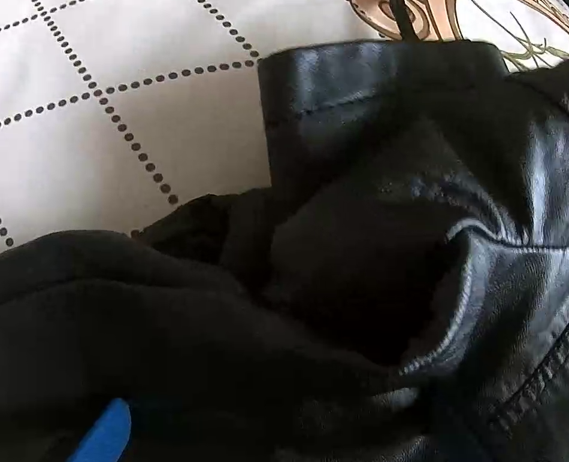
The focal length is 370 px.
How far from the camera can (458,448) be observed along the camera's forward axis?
7.8 centimetres

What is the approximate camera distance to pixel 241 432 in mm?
100

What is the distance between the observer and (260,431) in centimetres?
10.1

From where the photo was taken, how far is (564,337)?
0.343 ft

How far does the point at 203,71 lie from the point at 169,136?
0.05 metres

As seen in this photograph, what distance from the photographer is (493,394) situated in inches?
3.86

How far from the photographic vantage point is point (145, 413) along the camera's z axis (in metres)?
0.10

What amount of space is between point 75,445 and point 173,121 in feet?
0.53

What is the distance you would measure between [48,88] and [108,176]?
0.08 metres

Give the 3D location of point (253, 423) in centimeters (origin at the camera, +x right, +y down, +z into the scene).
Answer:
(-0.9, 5.8, 10.1)

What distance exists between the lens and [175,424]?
0.10m

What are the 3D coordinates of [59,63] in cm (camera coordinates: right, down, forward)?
(-13.6, -11.0, 18.0)

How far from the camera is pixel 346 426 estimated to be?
99 millimetres

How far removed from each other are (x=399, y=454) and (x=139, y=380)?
3.38 inches

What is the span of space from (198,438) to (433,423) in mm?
73

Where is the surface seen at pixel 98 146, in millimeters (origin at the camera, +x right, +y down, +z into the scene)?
(-97, -48, 175)

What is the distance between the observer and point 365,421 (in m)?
0.10
